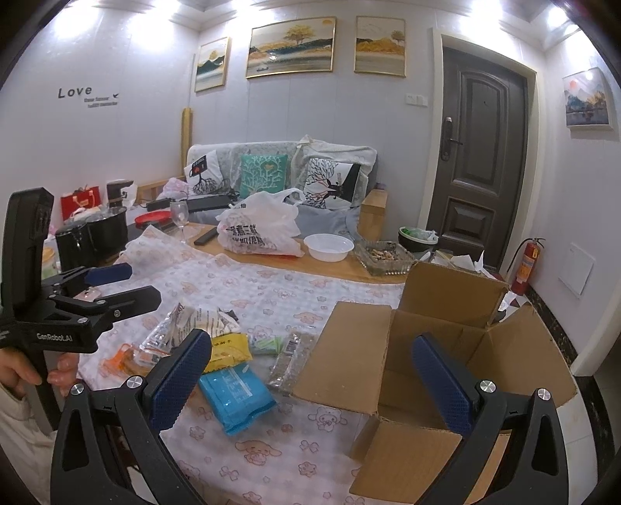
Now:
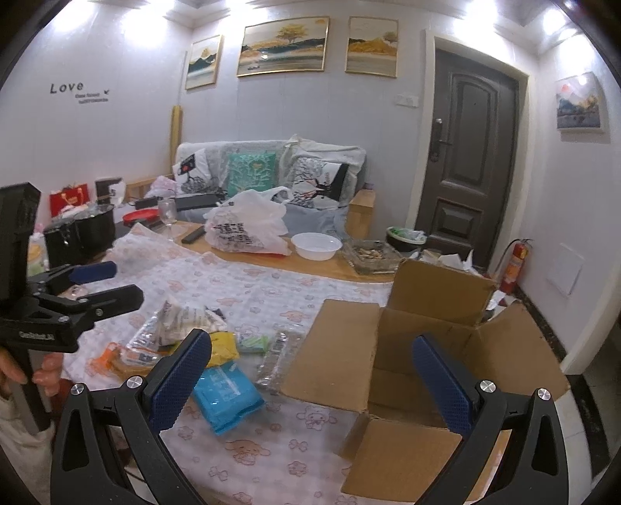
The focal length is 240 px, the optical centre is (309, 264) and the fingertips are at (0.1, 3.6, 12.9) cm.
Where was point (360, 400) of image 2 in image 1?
[371, 402]
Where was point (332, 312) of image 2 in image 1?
[344, 314]
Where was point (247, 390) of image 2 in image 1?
[259, 391]
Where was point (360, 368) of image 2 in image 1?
[371, 370]
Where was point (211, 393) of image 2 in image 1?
[223, 394]
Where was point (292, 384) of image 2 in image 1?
[304, 386]
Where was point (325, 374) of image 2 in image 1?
[336, 377]
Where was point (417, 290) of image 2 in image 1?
[428, 292]
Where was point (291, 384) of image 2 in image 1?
[302, 385]
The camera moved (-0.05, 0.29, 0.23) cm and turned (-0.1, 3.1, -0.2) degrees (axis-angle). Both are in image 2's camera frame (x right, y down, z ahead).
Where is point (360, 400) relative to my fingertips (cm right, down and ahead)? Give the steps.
Match in image 1: (371, 402)
Lens distortion: too large to triangulate
Depth by eye ≈ 16.7 cm
Right of the camera ≈ 4.1 cm
Down from the camera ≈ 10.9 cm
Offset = (right, down, depth) - fingertips = (4.1, 10.9, 16.7) - (0.1, 3.6, 12.9) = (4.0, 7.3, 3.8) cm
Would the fingertips close on that exact spot? no
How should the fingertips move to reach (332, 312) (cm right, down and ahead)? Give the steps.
Match in image 1: (344, 314)
Lens distortion: small
With the camera's turn undone = (344, 314) rotated by (0.1, -3.1, 0.2) degrees = (331, 313)
Parallax in x = 331 - 332 = -1 px, too small to triangulate
Depth by eye ≈ 27.1 cm
Right of the camera = (x - centre x) × depth / focal length = (332 - 309) × 27.1 / 240 = 2.6 cm
Down from the camera = (y - centre y) × depth / focal length = (312 - 264) × 27.1 / 240 = 5.4 cm
Offset = (right, down, depth) - fingertips = (2.6, 5.4, 27.1) - (0.1, 3.6, 12.9) = (2.5, 1.8, 14.2) cm
Would the fingertips close on that exact spot? no
